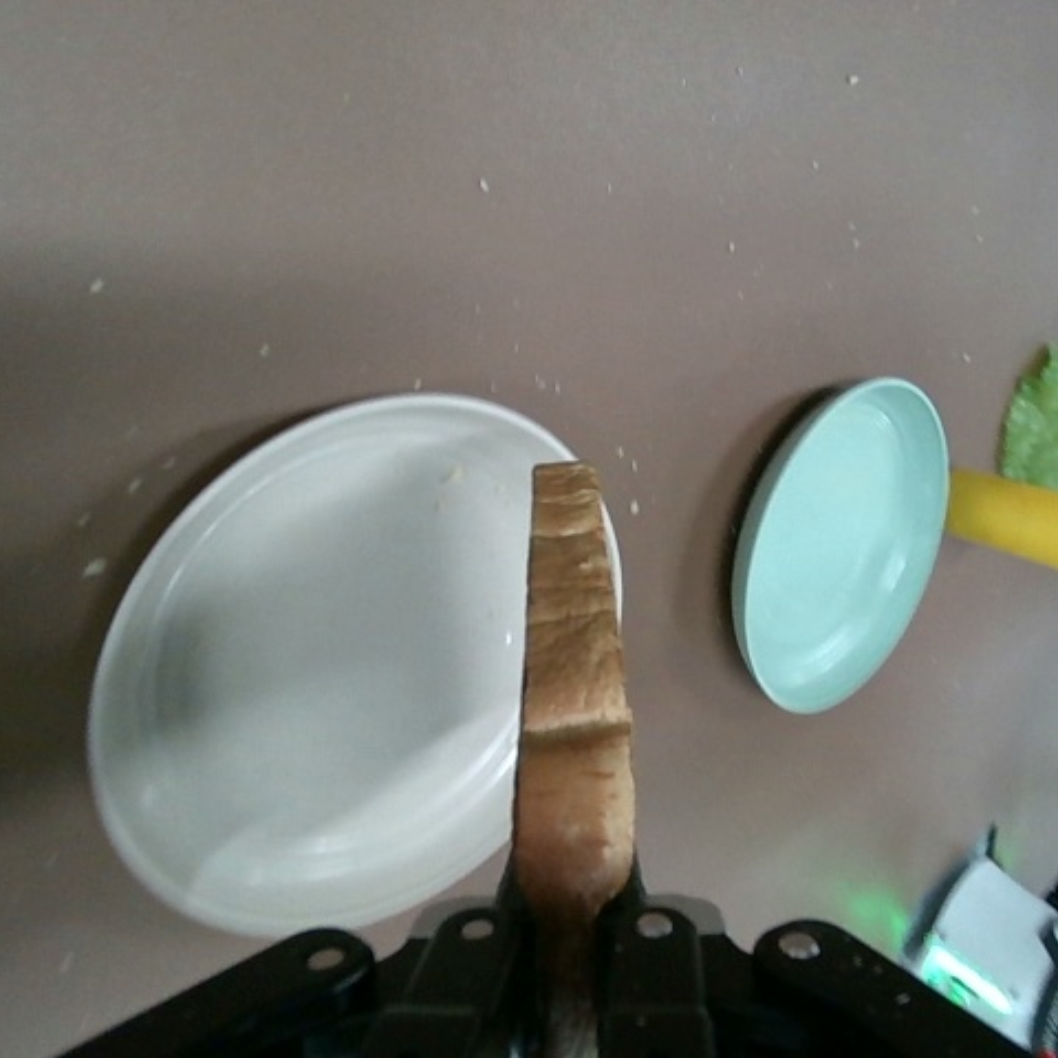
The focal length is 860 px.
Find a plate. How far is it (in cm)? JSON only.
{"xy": [307, 699], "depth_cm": 29.7}
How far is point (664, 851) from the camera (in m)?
0.498
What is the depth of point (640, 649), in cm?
43.1
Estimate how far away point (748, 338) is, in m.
0.424
